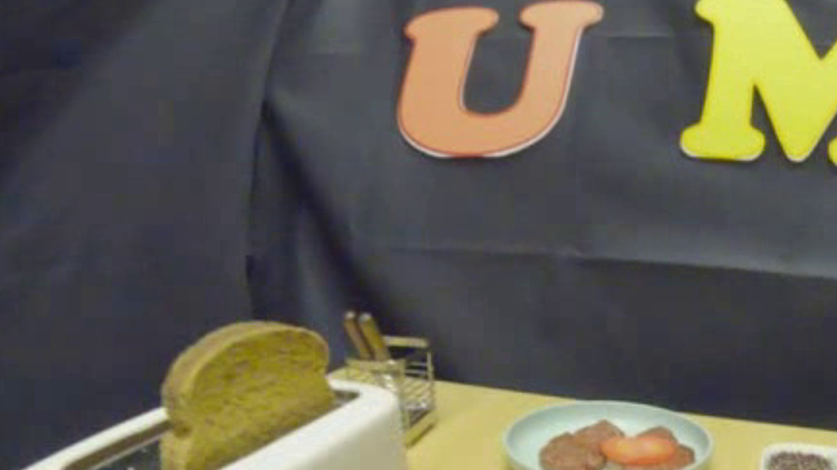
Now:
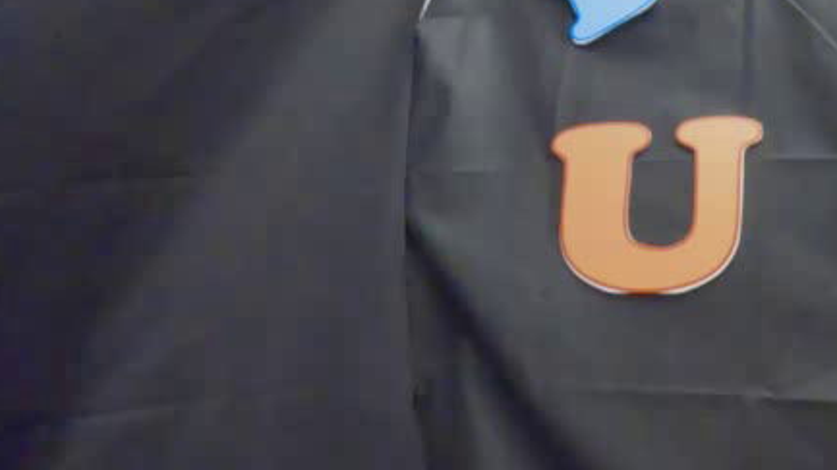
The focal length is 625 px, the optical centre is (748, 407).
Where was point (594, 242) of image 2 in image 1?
[428, 111]
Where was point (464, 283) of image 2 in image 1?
[308, 155]
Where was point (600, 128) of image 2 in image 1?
[452, 12]
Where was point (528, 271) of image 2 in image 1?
[366, 140]
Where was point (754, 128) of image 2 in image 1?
[595, 10]
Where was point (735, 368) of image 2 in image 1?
[544, 231]
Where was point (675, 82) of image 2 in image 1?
out of view
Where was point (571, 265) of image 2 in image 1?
[403, 132]
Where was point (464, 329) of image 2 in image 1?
[304, 200]
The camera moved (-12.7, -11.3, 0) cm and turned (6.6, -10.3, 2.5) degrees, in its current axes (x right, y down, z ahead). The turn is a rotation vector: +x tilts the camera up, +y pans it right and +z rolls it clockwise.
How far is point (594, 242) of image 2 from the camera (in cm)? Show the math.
In image 1: (428, 111)
Lens distortion: too large to triangulate
Depth by eye ≈ 85.8 cm
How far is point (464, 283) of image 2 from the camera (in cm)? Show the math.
In image 1: (308, 155)
Lens distortion: too large to triangulate
Depth by eye ≈ 84.5 cm
